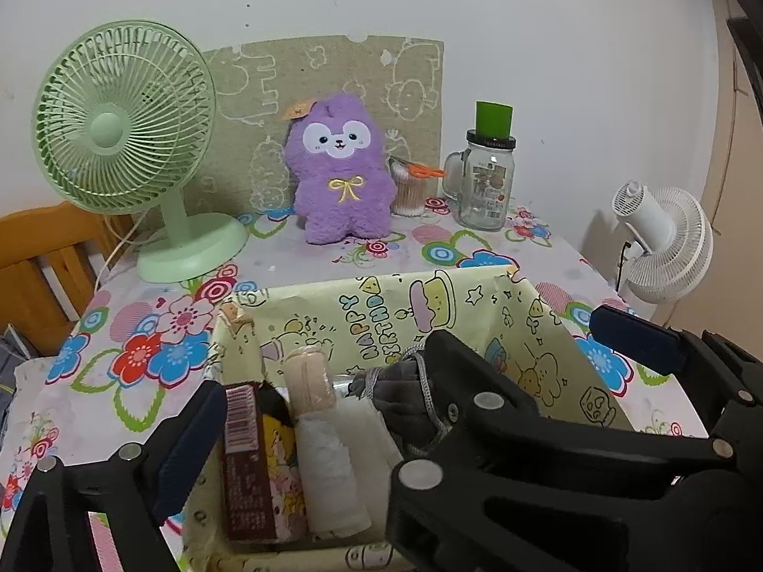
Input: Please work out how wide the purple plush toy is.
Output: Best guess: 12.7 cm.
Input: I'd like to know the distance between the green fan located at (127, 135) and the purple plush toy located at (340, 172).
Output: The distance is about 25.7 cm.
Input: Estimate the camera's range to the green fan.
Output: I'd say 23.2 cm.
